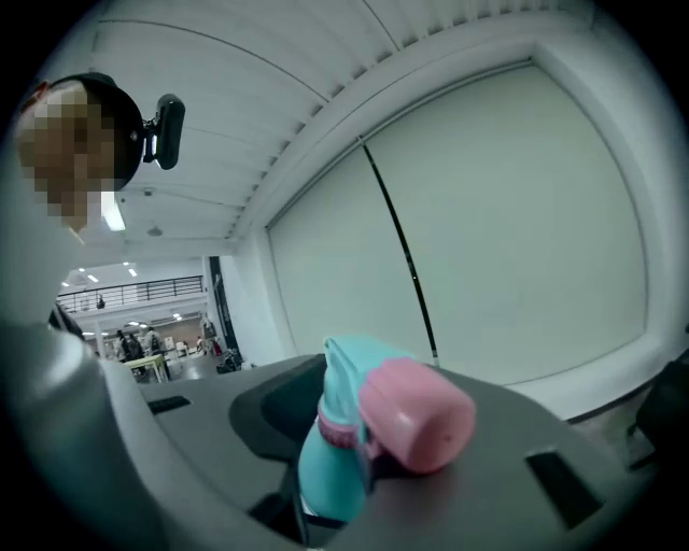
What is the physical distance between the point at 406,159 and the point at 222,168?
1.810m

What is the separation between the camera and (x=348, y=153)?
4.208 feet

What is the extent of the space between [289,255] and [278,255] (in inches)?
9.88

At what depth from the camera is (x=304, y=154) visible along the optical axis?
1267 mm

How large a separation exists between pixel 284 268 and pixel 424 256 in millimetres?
1670

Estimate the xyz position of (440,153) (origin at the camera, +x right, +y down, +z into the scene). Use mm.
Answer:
(638, -854, 876)

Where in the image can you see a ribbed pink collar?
[334, 431]

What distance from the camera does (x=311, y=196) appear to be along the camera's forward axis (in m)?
1.611

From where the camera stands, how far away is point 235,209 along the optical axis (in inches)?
77.87

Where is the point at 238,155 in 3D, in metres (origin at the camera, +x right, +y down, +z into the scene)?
(-1.111, -1.225, 1.229)

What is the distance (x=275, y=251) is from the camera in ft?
6.994

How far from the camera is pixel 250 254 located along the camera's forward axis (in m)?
2.243

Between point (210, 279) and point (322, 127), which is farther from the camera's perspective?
point (210, 279)

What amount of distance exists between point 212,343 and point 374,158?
6686 millimetres

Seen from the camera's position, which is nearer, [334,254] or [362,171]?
[362,171]

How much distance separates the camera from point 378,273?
1294 millimetres

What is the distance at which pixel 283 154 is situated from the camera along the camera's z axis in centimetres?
139.8

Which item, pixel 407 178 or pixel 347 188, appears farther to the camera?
pixel 347 188
